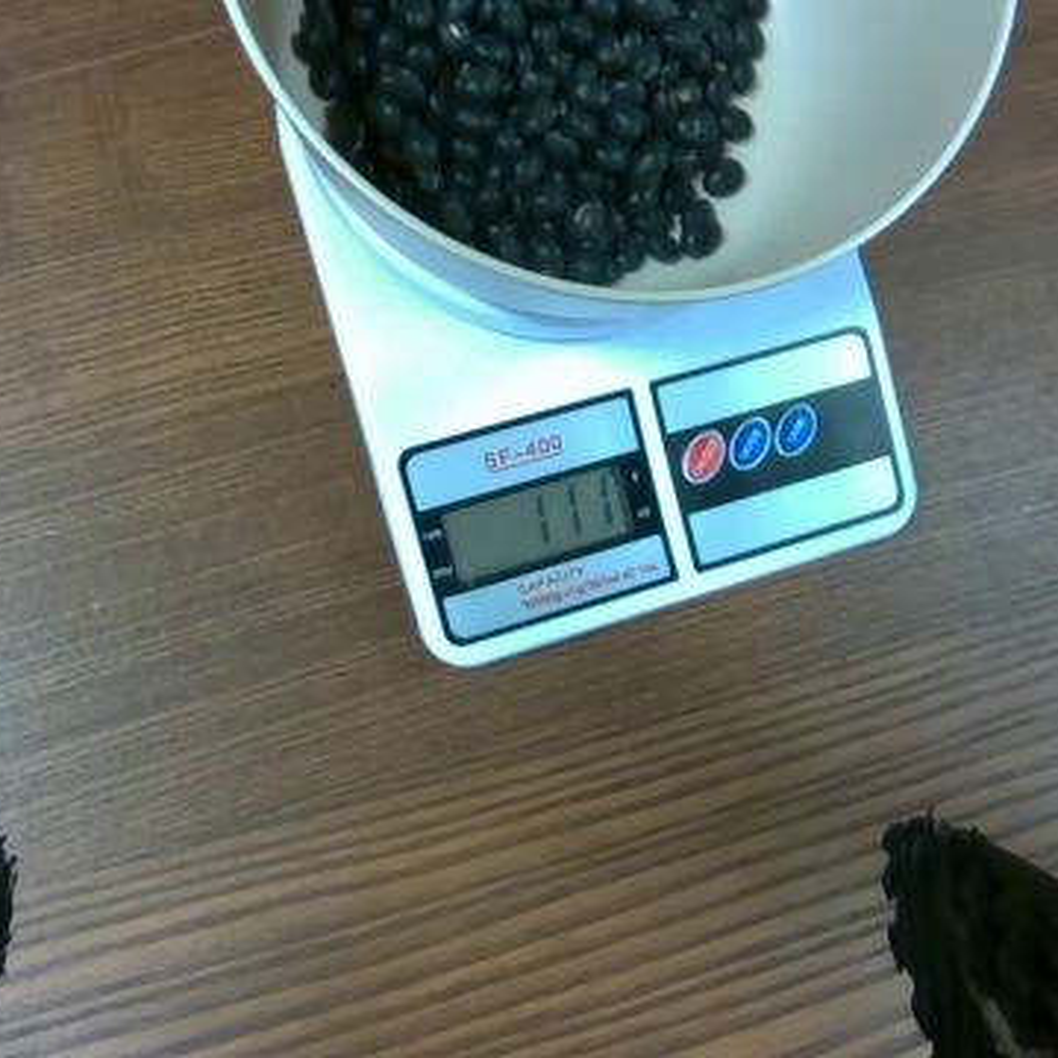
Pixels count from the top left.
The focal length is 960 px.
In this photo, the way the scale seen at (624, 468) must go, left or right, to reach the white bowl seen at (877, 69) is right.
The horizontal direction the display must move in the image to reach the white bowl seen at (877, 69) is right.
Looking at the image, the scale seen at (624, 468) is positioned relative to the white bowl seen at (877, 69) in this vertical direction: down.
